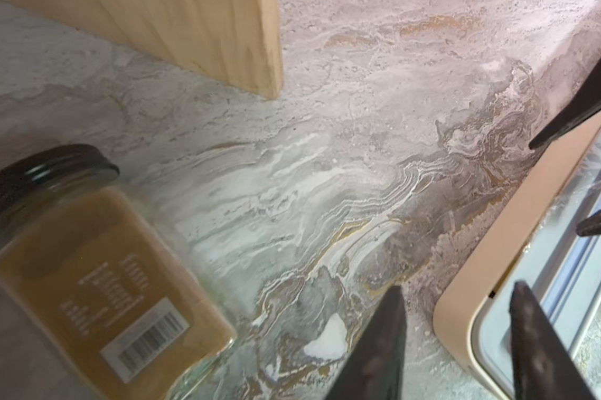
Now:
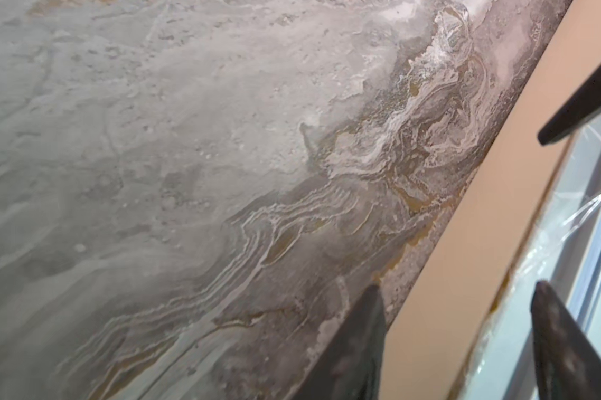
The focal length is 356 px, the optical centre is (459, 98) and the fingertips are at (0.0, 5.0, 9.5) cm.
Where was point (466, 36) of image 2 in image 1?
[530, 84]
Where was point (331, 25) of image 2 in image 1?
[454, 68]
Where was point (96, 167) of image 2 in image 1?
[344, 123]
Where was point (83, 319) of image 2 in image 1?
[333, 196]
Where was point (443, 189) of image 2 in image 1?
[512, 175]
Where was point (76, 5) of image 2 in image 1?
[342, 44]
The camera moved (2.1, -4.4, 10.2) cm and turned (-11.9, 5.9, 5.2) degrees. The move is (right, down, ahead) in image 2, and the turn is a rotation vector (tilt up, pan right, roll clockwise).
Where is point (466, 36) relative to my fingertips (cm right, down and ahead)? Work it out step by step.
Same point in image 1: (530, 84)
Lens distortion: small
Without the rotation = (530, 84) rotated by (11.9, -5.9, -5.2) degrees = (489, 4)
Disparity in y = 4 − 36 = -32 px
Pixels from centre = 4 − 98 = -94 px
Depth = (focal length × move down − pixels from centre × move ahead) / disparity = (356 × (-4.4) − (-94) × 10.2) / (-32) = (-1566.4 − (-958.8)) / (-32) = -607.6 / (-32) = 19.0 cm
Right of the camera ≈ 0.4 cm
Down from the camera ≈ -3.1 cm
From the fingertips = (right, down, depth) − fingertips = (0.4, -3.1, 19.0) − (0.0, 5.0, 9.5) = (0.4, -8.1, 9.5) cm
Between the fingers? no
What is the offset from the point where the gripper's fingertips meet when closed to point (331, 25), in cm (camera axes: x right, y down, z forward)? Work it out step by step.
Same point in image 1: (454, 68)
Lens distortion: small
Without the rotation = (454, 68) rotated by (11.9, -5.9, -5.2) degrees = (410, -7)
Disparity in x = 410 − 331 = 79 px
Pixels from centre = 410 − 459 = -49 px
Depth = (focal length × move right − pixels from centre × move ahead) / disparity = (356 × 2.1 − (-49) × 10.2) / 79 = (747.6 − (-499.8)) / 79 = 1247.4 / 79 = 15.8 cm
Right of the camera ≈ -5.7 cm
Down from the camera ≈ -3.0 cm
From the fingertips = (right, down, depth) − fingertips = (-5.7, -3.0, 15.8) − (0.0, 5.0, 9.5) = (-5.7, -8.0, 6.3) cm
Between the fingers? no
